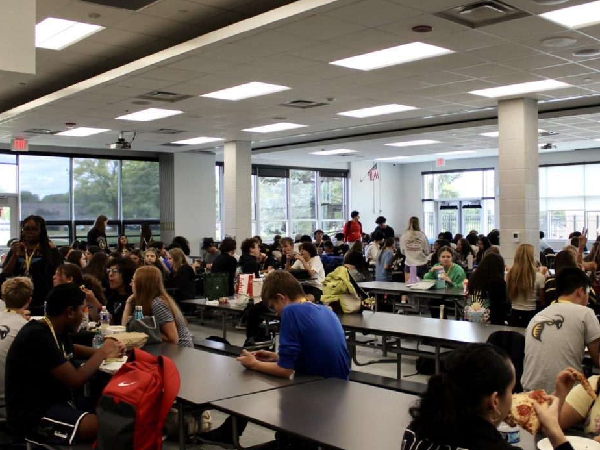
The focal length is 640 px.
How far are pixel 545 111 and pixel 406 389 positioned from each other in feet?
25.1

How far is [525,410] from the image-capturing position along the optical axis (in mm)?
2137

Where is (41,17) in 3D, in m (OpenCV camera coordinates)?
(-2.50, -2.01, 6.35)

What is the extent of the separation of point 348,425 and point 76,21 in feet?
17.6

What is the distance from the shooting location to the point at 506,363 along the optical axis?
5.57 ft

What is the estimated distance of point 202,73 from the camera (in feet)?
25.2

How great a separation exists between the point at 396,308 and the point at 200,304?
102 inches

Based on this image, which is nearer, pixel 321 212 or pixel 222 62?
pixel 222 62

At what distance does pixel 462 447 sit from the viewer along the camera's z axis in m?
1.60

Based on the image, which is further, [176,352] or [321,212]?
[321,212]

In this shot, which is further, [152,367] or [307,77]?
[307,77]

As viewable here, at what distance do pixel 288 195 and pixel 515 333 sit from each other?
16604mm

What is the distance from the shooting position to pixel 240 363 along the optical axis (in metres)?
3.84

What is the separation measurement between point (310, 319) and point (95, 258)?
3898mm

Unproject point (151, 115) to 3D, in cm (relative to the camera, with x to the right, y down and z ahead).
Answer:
(-247, -183, 1081)

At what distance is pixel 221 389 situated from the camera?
3.25 meters

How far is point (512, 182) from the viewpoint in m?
9.42

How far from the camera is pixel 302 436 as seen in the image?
2491mm

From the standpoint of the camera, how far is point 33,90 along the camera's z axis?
10224 millimetres

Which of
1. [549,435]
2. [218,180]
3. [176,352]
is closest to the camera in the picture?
[549,435]

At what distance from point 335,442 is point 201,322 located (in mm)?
7127

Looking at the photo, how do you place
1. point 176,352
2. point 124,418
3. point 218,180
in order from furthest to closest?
point 218,180 > point 176,352 > point 124,418

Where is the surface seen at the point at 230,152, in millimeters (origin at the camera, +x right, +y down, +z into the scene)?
(-1523, -1579, 14125)
